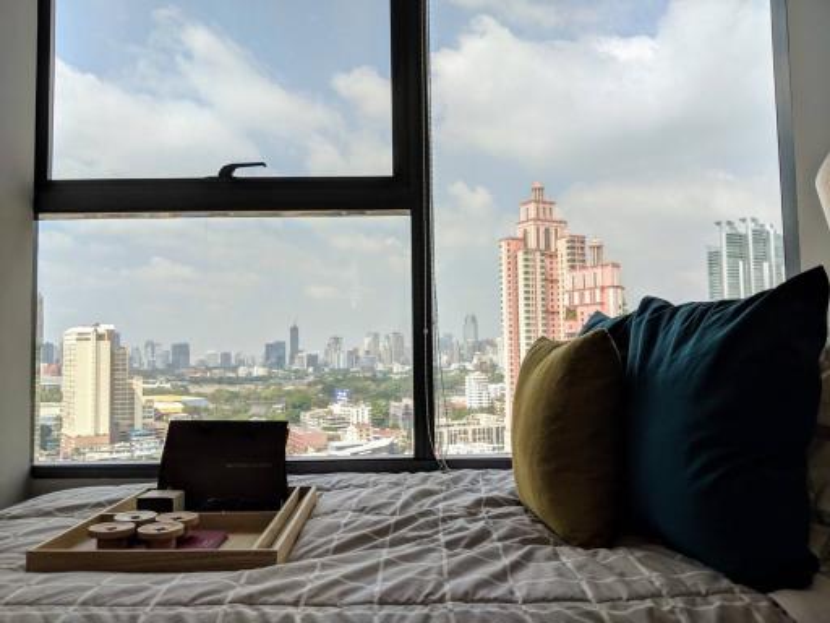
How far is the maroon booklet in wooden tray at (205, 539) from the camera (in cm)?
106.5
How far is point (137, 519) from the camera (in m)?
1.08
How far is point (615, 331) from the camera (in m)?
1.16
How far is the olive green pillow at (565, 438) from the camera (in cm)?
99.9
